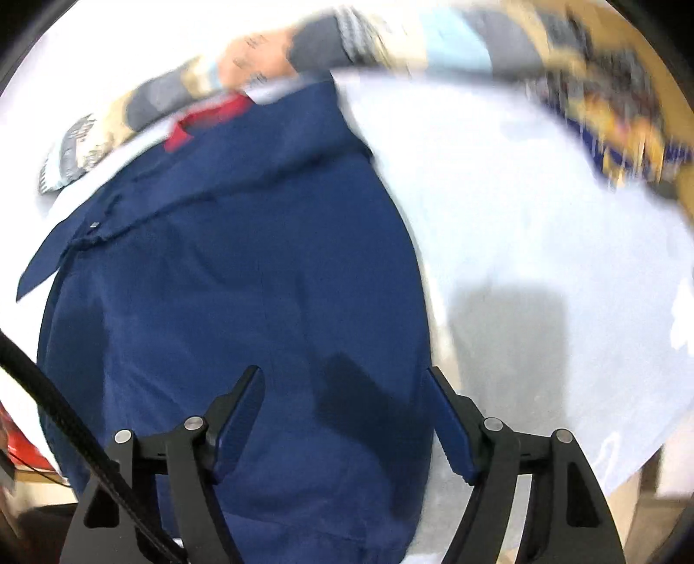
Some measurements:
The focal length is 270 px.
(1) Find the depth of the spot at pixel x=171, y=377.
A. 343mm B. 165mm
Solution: B. 165mm
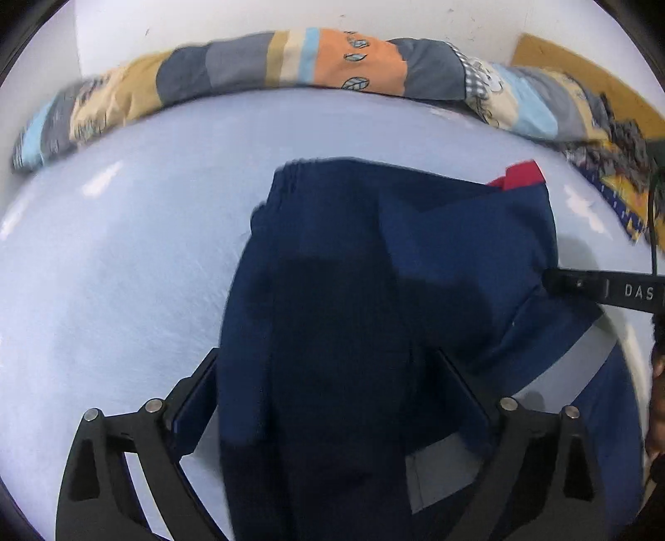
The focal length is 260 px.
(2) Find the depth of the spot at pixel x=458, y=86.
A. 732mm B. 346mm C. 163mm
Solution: B. 346mm
